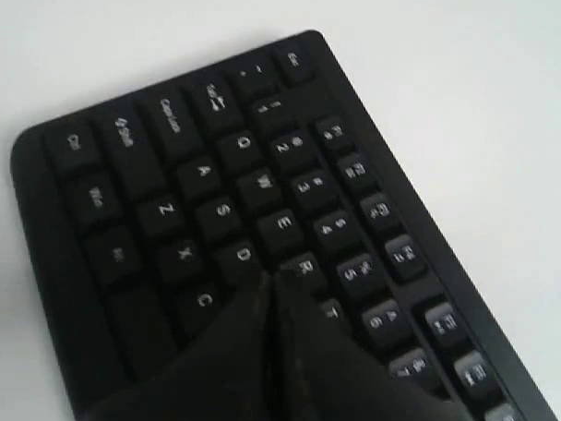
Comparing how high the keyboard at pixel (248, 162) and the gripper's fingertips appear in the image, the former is higher.
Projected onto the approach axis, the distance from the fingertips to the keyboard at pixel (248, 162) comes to 7 centimetres.
